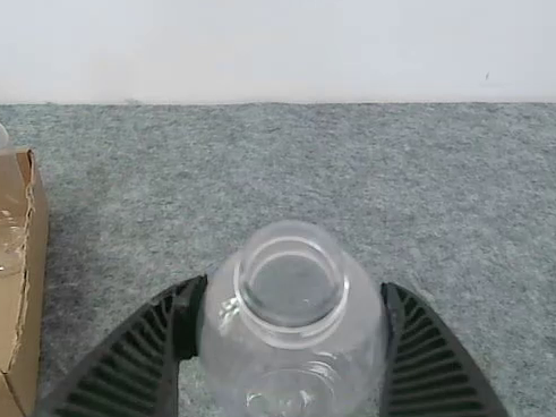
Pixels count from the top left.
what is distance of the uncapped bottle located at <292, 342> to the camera About 0.113 m from the camera.
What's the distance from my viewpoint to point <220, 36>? Depth: 0.472 m.
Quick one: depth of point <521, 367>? Approximately 0.329 m.
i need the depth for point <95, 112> It's roughly 0.486 m from the lens.
